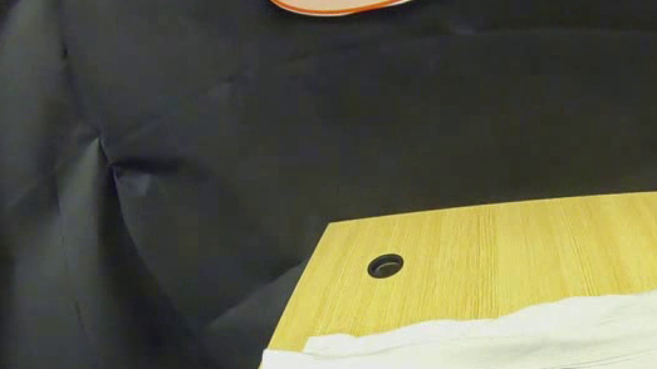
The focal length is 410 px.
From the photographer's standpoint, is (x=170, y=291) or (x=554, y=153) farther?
(x=170, y=291)

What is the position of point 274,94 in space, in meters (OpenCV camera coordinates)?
(-0.087, -0.149, 0.581)

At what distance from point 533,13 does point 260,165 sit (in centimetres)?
46.5

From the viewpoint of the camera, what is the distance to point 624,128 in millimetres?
433

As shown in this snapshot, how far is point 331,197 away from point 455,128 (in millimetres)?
233

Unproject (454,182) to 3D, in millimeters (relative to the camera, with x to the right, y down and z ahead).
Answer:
(184, -5, 575)

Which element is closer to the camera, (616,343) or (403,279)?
(616,343)

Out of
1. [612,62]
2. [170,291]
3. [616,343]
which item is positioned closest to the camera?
[616,343]

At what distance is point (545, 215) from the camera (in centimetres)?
51.2

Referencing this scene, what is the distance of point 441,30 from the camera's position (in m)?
0.456

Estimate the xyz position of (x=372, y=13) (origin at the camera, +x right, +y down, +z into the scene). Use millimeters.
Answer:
(33, -246, 468)

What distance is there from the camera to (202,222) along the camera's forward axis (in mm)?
721

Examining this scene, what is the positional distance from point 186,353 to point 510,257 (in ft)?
2.081

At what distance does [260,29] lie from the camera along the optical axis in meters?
0.519

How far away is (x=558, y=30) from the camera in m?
0.400

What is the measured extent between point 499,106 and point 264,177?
15.12 inches

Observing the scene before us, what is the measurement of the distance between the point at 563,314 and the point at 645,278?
0.131m

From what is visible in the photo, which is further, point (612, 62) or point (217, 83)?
point (217, 83)

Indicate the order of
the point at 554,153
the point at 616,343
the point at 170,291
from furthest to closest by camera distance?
1. the point at 170,291
2. the point at 554,153
3. the point at 616,343

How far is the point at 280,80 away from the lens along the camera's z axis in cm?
56.3

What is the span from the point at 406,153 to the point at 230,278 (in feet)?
1.403

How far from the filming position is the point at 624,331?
266 millimetres

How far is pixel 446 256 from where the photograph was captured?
1.687 ft
